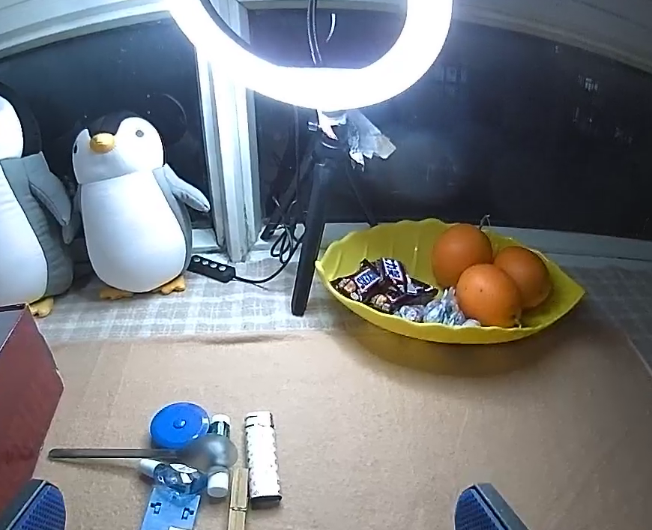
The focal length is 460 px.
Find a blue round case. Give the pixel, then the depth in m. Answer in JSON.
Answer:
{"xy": [180, 425], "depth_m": 0.339}

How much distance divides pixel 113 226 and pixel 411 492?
1.294 ft

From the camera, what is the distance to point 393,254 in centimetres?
56.4

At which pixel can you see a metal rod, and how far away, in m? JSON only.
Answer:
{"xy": [106, 453], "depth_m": 0.313}

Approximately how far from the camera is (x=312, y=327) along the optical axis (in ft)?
1.563

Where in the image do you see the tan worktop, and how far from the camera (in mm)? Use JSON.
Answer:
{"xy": [406, 429], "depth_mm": 365}

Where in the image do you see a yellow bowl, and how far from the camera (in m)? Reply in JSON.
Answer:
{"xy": [556, 309], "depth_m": 0.477}

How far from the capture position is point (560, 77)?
0.553m

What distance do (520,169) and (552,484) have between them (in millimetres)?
446

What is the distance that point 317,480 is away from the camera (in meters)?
0.318

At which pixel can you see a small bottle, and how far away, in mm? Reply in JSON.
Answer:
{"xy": [219, 485], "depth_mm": 295}

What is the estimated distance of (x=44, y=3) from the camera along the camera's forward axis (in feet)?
1.255

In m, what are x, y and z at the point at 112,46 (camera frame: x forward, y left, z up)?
(0.477, 0.242, 0.278)

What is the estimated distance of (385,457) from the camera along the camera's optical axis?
0.339 m

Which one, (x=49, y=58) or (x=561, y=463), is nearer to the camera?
(x=561, y=463)

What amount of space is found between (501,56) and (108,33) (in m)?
0.487

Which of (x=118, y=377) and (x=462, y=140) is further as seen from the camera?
(x=462, y=140)

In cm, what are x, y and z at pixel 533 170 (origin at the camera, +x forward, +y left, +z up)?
(62.2, -30.3, 14.7)

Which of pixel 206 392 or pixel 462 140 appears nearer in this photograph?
pixel 206 392

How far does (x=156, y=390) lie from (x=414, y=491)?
242mm

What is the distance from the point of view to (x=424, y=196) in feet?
2.083

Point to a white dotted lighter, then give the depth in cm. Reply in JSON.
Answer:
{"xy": [262, 456], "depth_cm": 32.4}

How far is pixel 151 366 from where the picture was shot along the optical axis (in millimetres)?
414
